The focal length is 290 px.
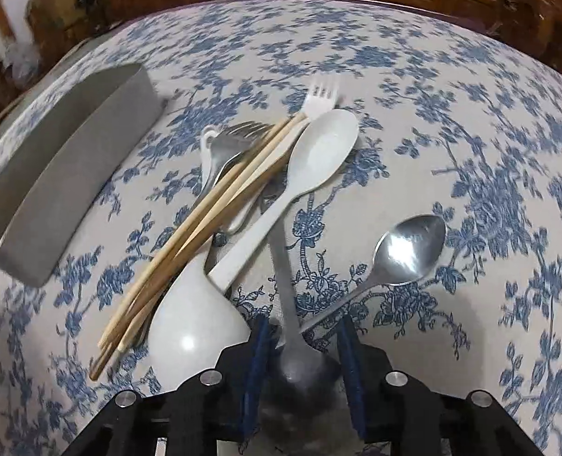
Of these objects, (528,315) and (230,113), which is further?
(230,113)

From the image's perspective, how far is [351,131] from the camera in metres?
0.169

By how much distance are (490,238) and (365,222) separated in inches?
3.14

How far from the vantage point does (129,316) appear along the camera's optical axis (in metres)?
0.126

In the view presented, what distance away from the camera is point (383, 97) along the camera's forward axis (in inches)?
8.48

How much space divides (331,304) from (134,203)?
0.490 ft

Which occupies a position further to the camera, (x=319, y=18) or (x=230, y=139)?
(x=319, y=18)

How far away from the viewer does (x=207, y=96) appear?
245mm

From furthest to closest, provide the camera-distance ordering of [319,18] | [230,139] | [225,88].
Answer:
[319,18]
[225,88]
[230,139]

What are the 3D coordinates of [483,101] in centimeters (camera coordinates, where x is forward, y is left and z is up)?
(21.1, -19.7, 13.3)

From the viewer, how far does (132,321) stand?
0.127 metres

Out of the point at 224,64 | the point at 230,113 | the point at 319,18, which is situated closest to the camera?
the point at 230,113

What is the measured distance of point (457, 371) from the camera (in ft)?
0.340

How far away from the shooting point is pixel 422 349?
11.3cm

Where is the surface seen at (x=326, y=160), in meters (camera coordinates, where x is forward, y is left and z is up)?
(0.169, -0.027, 0.041)

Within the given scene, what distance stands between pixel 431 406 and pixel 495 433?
0.021 m

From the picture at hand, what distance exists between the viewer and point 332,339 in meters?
0.122

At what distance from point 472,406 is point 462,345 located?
0.216ft

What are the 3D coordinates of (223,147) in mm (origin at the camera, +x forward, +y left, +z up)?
(177, 37, 52)

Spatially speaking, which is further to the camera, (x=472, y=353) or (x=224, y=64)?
(x=224, y=64)

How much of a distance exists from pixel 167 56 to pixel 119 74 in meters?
0.146

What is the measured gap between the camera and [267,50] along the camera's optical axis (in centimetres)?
29.1

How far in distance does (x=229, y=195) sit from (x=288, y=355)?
0.094 metres
